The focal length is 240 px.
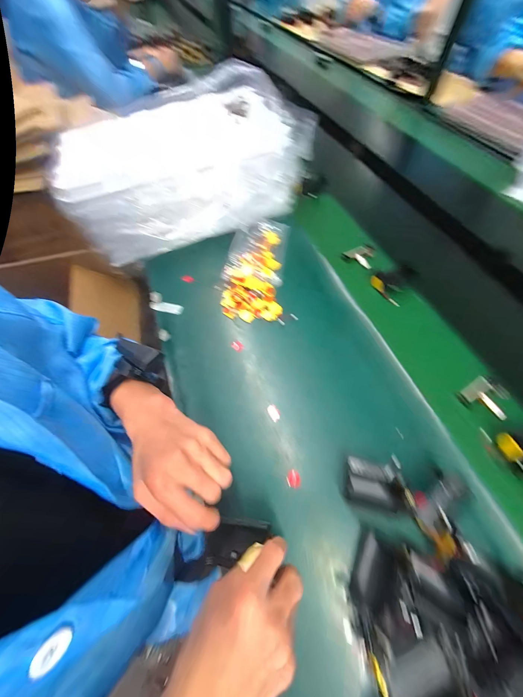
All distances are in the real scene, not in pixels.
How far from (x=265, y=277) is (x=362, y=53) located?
1.502 m

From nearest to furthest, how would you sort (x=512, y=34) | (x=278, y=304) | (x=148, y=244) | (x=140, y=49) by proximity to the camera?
(x=278, y=304), (x=148, y=244), (x=512, y=34), (x=140, y=49)

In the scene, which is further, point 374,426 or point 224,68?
point 224,68

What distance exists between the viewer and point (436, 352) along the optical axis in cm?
44.3

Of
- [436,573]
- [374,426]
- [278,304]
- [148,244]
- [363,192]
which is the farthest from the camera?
[363,192]

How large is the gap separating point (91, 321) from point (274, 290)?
1.031 feet

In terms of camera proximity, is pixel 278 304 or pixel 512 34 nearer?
pixel 278 304

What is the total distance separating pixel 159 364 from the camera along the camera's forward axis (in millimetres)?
321

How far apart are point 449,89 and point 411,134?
0.730 feet

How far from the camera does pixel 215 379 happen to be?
0.436 metres

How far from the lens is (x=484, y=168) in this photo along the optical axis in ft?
2.118

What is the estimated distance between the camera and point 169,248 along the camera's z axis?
0.540 m

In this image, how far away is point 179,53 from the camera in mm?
1229

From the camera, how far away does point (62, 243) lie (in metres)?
0.703

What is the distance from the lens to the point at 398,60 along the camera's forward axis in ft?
3.424

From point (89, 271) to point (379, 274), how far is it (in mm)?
629

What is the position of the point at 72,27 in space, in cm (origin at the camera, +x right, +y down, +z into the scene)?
(-66.1, -112.2, 84.9)

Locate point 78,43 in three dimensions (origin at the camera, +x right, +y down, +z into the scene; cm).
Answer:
(-65.0, -108.7, 86.4)

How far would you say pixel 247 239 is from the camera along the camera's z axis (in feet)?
1.778

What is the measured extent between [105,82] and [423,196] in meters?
1.199

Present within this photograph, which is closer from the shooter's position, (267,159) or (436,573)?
(436,573)

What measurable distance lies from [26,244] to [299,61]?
4.841ft

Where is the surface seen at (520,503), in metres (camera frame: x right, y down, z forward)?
(0.349, 0.209, 0.327)
